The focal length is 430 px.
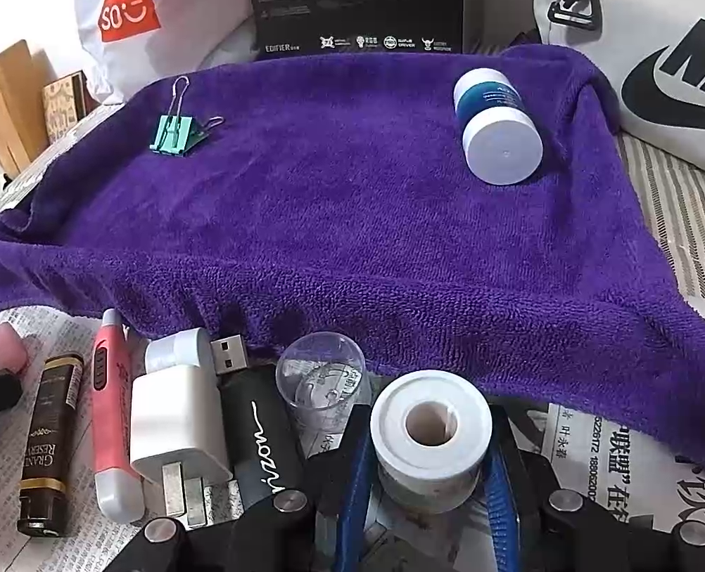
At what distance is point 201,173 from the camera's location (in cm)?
24.3

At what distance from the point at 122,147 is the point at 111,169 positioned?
0.070 ft

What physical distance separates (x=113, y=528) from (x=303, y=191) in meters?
0.168

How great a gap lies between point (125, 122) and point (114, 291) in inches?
8.05

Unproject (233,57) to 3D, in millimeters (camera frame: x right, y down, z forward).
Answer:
(-133, -238, 401)

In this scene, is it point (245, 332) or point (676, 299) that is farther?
point (245, 332)

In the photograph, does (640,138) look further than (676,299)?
Yes

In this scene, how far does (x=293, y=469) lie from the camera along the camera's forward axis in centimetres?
11.2

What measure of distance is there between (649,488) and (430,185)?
6.15 inches

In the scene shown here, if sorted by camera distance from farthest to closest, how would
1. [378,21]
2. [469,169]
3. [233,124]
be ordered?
1. [378,21]
2. [233,124]
3. [469,169]

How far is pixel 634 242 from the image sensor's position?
11.2 cm

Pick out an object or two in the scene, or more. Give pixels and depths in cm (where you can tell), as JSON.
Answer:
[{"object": "white charger", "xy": [177, 415], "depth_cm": 11.0}, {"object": "clear cup", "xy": [321, 377]}, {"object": "pink pen", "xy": [112, 415], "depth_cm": 12.7}, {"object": "black USB stick", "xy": [262, 429], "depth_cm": 12.0}, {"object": "black tube", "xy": [48, 443]}]

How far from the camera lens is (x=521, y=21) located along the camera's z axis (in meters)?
0.350

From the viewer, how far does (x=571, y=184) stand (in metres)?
0.178

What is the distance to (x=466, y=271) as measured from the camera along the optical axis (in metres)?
0.157

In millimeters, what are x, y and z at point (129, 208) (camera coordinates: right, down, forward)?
(-136, -47, 235)

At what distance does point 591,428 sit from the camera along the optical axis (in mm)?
111

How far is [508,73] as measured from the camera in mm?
232
